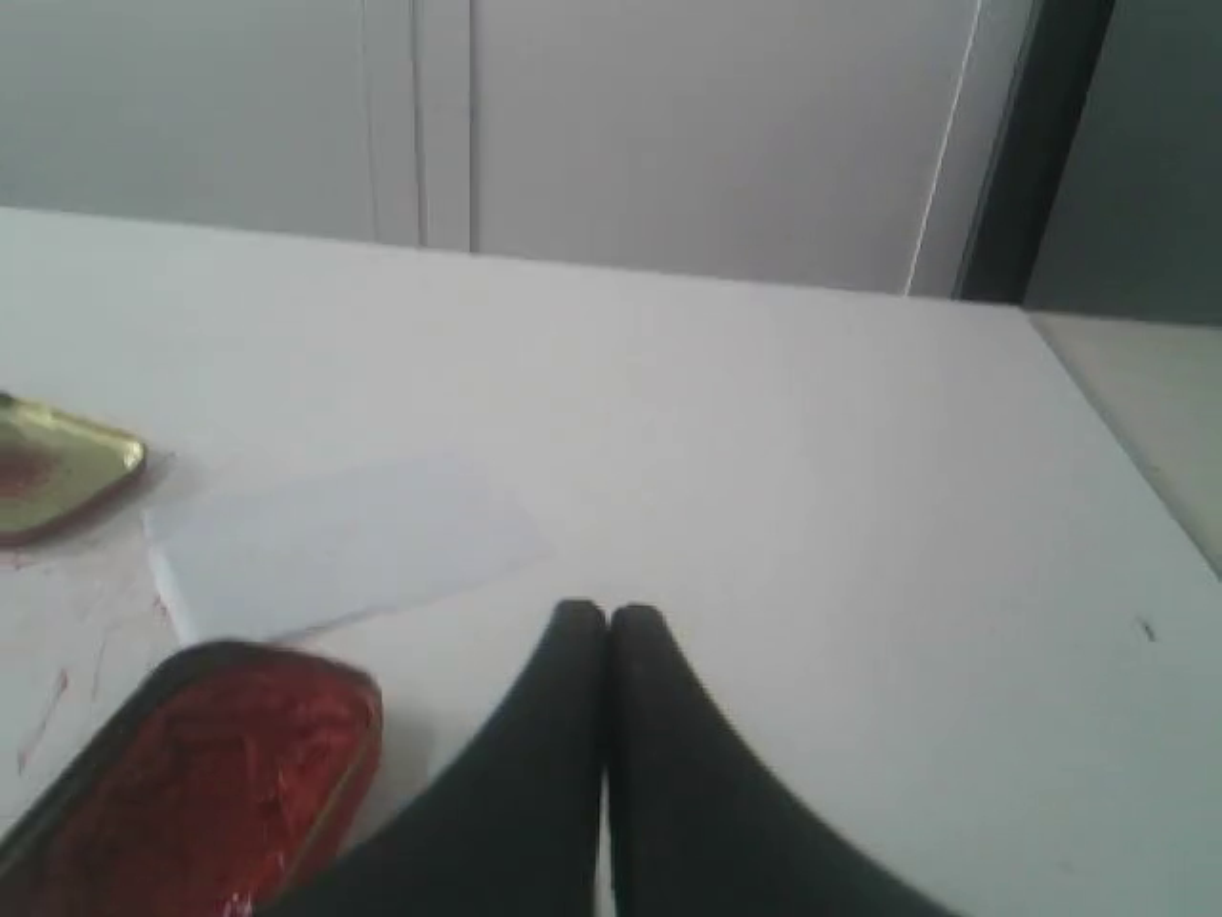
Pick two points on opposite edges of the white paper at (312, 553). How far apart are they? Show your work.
Actual span ≈ 16.1 cm
Edge pixels: (156, 583), (528, 514)
Apparent span = √((528 - 156)² + (583 - 514)²) = 378 px
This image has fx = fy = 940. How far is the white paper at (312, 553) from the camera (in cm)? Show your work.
Depth = focal length × actual span / apparent span = 940 × 16.1 / 378 = 40.0 cm
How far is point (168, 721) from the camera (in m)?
0.313
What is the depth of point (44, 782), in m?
0.312
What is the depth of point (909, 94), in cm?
97.9
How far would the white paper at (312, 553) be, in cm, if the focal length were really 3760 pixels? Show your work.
Depth = focal length × actual span / apparent span = 3760 × 16.1 / 378 = 160.1 cm
